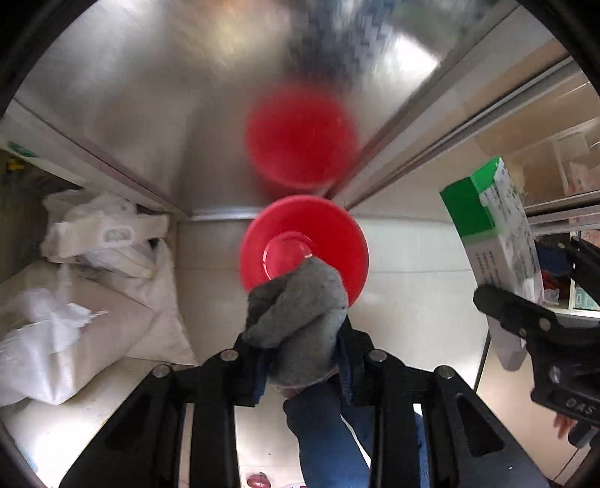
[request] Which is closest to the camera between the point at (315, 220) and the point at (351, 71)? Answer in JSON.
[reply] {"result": "point at (351, 71)"}
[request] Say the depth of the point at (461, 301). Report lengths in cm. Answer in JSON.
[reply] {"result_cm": 65.7}
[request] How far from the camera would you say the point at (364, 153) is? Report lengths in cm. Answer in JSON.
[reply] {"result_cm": 24.3}
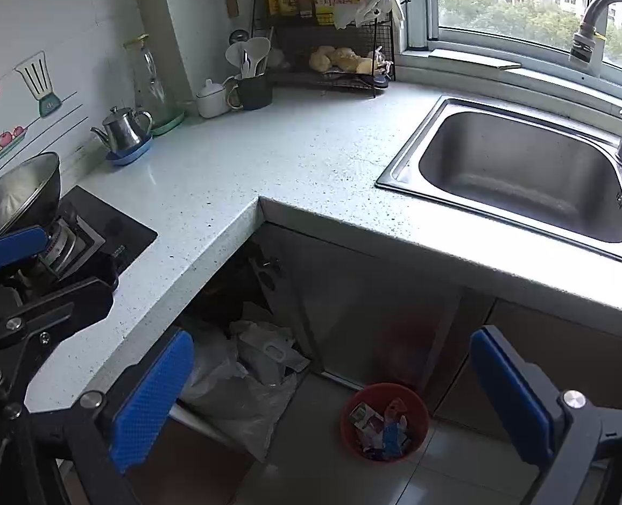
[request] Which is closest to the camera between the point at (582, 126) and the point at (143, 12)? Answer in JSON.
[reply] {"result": "point at (582, 126)"}
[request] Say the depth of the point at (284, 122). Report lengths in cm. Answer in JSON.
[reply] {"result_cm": 65.6}
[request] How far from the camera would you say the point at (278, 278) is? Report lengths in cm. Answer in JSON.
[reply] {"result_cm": 64.4}
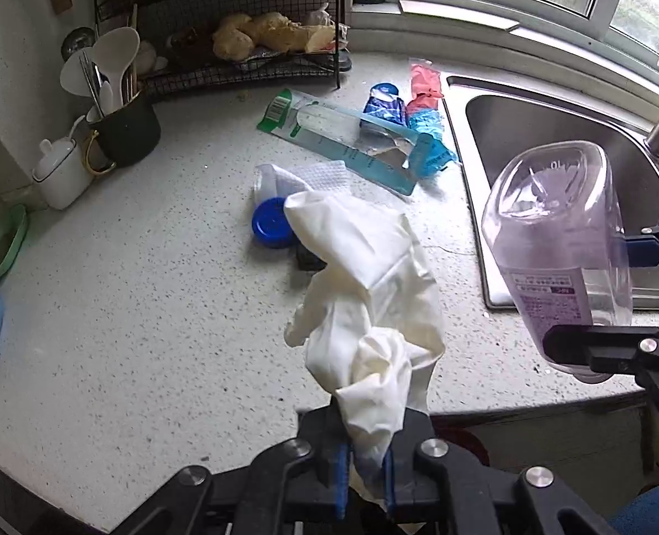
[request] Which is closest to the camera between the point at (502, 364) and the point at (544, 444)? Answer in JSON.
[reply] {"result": "point at (502, 364)"}
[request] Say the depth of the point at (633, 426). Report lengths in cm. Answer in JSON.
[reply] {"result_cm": 79.1}
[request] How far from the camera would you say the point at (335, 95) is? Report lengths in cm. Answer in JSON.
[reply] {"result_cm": 43.5}
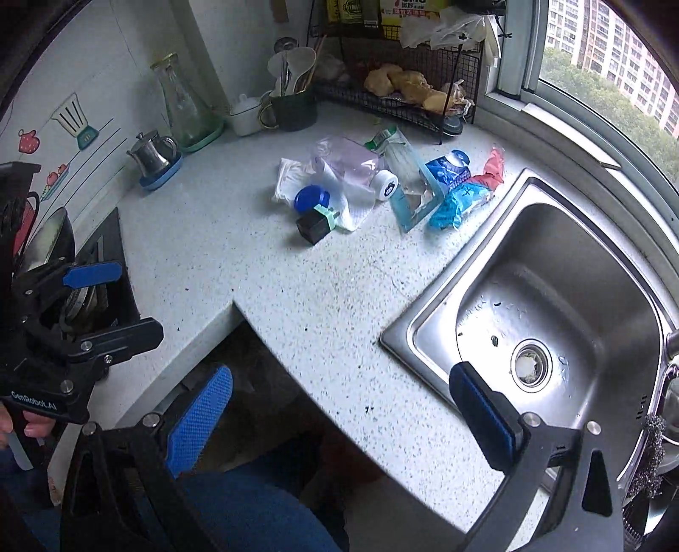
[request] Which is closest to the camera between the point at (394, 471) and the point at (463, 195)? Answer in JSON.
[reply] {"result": "point at (394, 471)"}
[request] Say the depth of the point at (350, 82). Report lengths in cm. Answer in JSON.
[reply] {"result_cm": 44.8}
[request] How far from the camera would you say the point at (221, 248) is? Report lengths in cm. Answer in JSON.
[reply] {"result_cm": 33.7}
